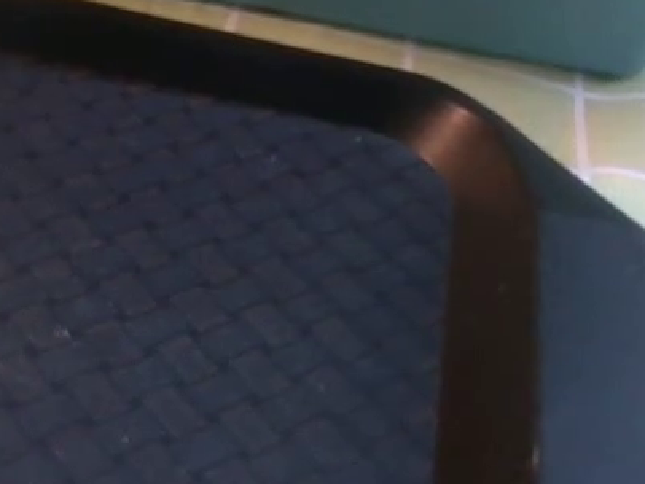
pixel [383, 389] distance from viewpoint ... 0.278 metres
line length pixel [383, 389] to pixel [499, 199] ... 0.062 metres
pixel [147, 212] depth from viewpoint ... 0.305 metres
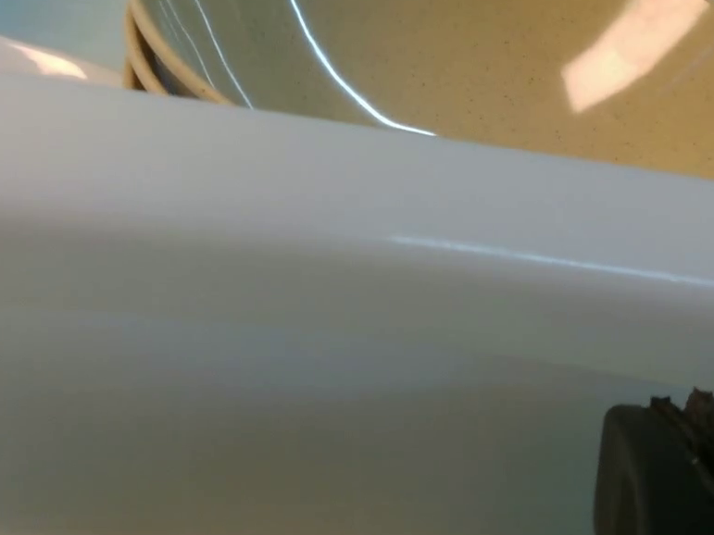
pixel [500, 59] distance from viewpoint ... 0.320 metres
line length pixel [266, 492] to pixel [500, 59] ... 0.214 metres
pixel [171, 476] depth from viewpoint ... 0.155 metres
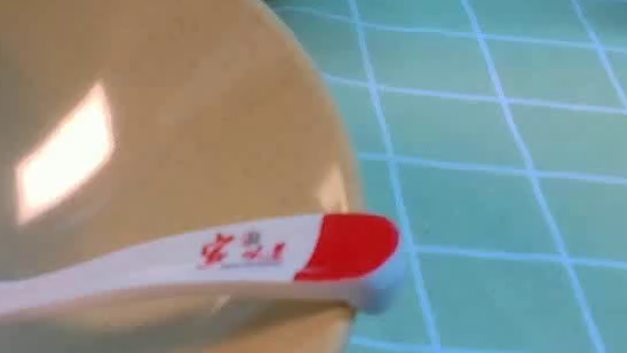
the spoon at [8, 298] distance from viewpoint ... 0.219 metres
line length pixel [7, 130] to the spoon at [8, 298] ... 0.053 metres
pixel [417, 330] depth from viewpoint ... 0.298 metres
